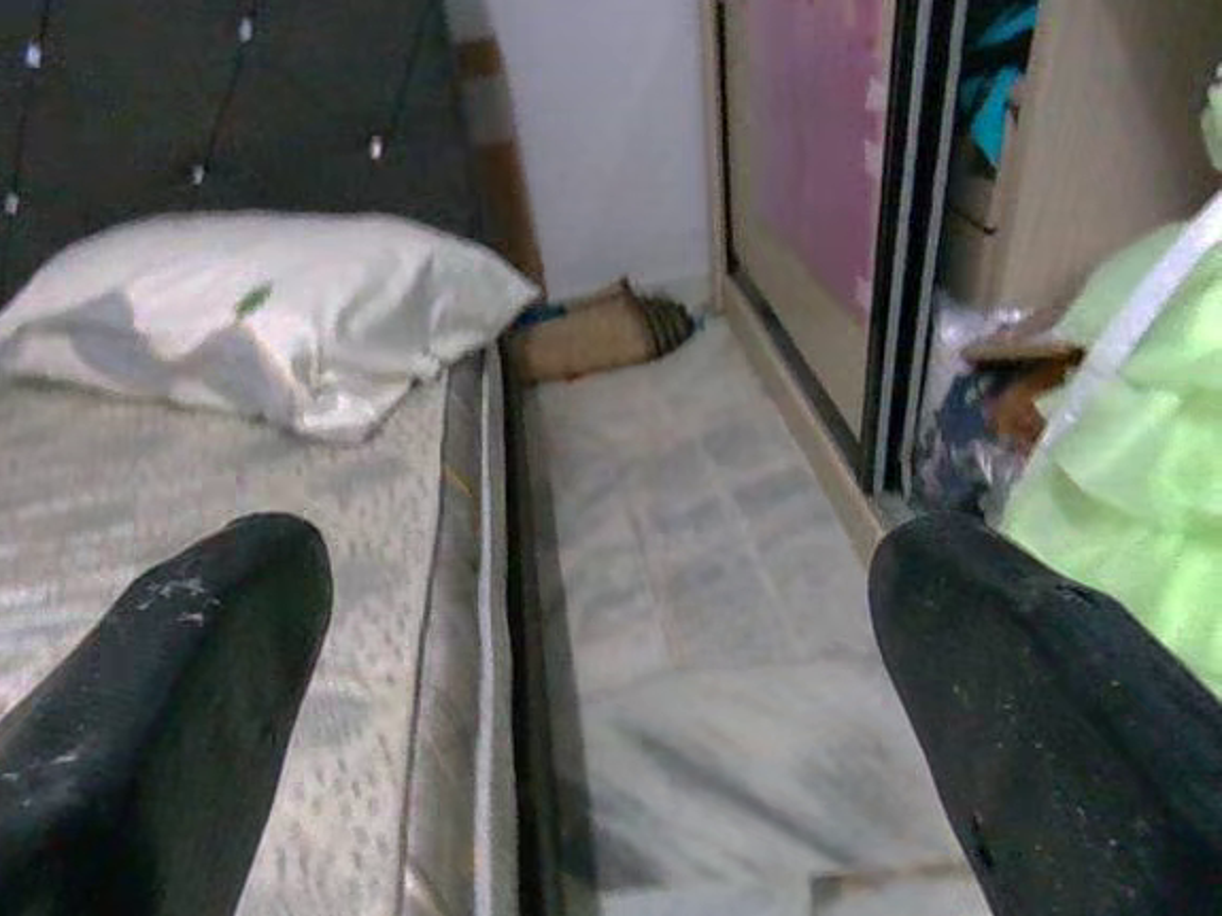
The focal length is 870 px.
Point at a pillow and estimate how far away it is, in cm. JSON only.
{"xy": [294, 319], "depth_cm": 84.8}
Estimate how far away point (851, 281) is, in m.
1.104
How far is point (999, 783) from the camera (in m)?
0.077
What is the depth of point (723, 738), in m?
0.974
